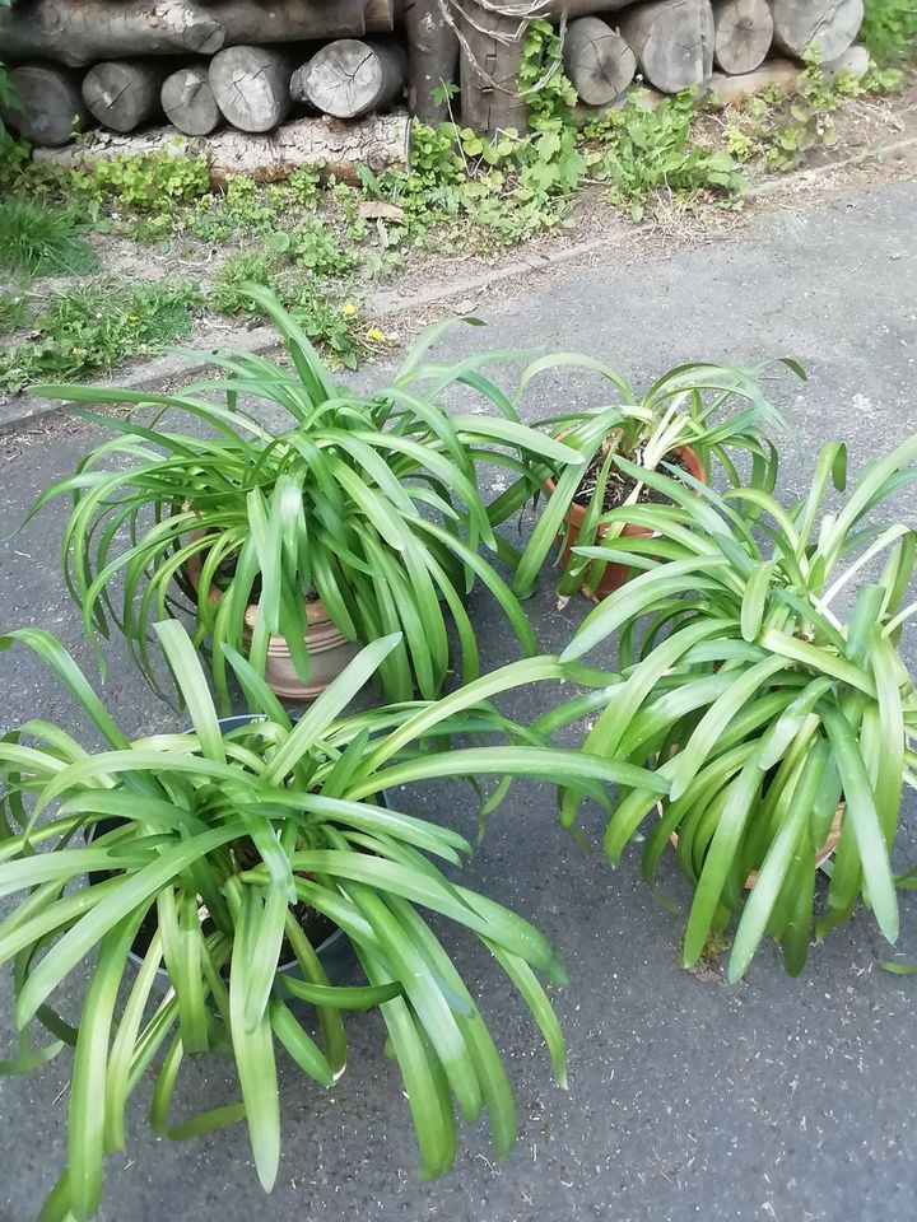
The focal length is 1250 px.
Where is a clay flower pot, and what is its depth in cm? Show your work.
Location: (279, 653)
Endpoints: (185, 569), (336, 676)
Apparent span = √((336 − 185)² + (676 − 569)²) = 185 px
True span ≈ 30.5 cm
Depth = focal length × true span ÷ apparent span = 1250 × 30.5 ÷ 185 = 206.1 cm
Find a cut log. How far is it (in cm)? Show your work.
Location: (264, 150)
Endpoints: (35, 153), (409, 145)
Apparent span = √((409 − 35)² + (153 − 145)²) = 374 px
True span ≈ 99.4 cm
Depth = focal length × true span ÷ apparent span = 1250 × 99.4 ÷ 374 = 332.2 cm
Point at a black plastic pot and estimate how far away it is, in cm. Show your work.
Location: (327, 950)
Endpoints: (121, 820), (335, 983)
Apparent span = √((335 − 121)² + (983 − 820)²) = 269 px
True span ≈ 36.1 cm
Depth = focal length × true span ÷ apparent span = 1250 × 36.1 ÷ 269 = 167.8 cm
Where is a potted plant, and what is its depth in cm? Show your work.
Location: (299, 513)
Endpoints: (36, 509), (578, 460)
Apparent span = √((578 − 36)² + (509 − 460)²) = 544 px
True span ≈ 82.8 cm
Depth = focal length × true span ÷ apparent span = 1250 × 82.8 ÷ 544 = 190.3 cm
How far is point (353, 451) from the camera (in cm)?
180.8
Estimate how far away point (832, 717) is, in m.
1.576
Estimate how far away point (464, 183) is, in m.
3.344
